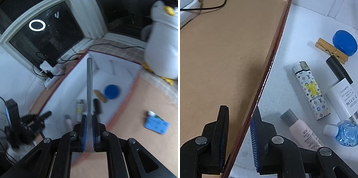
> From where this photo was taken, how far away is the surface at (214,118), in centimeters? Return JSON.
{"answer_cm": 17.6}
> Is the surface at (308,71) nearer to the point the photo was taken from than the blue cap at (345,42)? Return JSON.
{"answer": true}
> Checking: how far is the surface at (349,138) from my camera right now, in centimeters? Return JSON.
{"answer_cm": 17.6}
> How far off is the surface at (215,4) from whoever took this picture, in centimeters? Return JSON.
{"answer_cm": 25.2}
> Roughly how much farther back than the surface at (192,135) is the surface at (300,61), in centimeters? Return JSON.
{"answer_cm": 5.1}
